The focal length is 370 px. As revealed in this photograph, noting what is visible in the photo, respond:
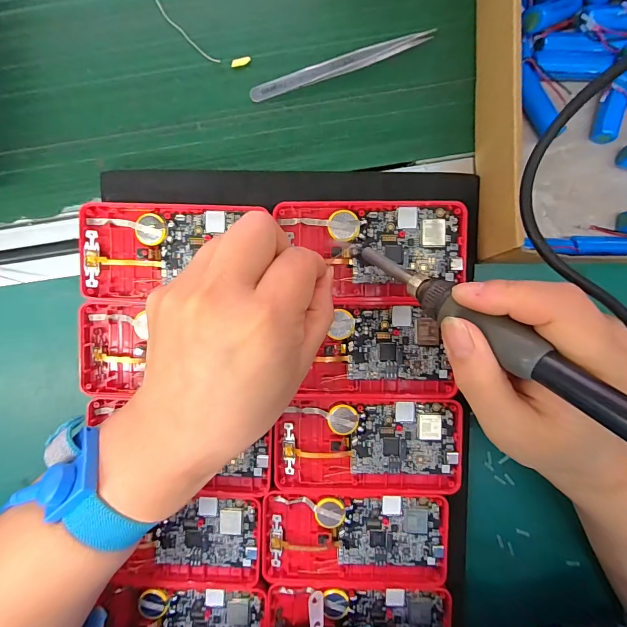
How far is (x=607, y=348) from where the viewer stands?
0.136 m

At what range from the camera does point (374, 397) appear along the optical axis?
24.3 cm

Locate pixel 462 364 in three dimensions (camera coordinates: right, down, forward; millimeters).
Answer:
(62, 21, 155)

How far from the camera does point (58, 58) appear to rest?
0.265m

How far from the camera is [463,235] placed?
0.762 feet

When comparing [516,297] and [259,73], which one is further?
[259,73]

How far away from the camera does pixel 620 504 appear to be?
181 mm

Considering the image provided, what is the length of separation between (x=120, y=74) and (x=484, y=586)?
0.444 metres

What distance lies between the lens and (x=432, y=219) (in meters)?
0.235

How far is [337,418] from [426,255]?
0.119 metres

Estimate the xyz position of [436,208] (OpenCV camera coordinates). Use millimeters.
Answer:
(78, -66, 235)

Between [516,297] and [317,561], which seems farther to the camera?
[317,561]

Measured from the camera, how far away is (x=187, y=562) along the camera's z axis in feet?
0.828

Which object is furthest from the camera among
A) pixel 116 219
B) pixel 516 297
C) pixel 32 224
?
pixel 32 224

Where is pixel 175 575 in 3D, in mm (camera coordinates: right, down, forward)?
(-94, 178, 252)

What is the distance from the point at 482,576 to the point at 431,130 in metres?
0.315

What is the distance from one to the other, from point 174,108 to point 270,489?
26.8 cm

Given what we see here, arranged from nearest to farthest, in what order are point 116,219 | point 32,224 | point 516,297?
1. point 516,297
2. point 116,219
3. point 32,224

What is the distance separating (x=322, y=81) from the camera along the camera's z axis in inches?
10.10

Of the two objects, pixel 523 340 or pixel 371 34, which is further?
pixel 371 34

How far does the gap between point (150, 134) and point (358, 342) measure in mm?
205

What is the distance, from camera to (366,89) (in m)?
0.257

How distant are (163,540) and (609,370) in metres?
0.273
